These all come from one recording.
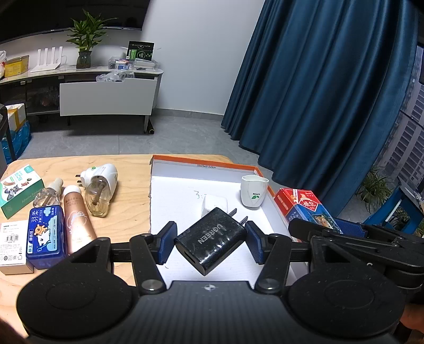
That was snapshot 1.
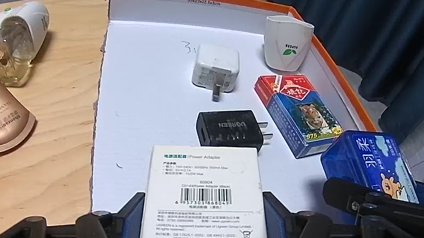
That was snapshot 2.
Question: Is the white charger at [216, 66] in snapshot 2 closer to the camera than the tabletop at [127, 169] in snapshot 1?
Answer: yep

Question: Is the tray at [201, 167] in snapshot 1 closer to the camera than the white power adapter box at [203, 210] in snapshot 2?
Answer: nope

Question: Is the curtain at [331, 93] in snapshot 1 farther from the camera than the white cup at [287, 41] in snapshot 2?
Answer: yep

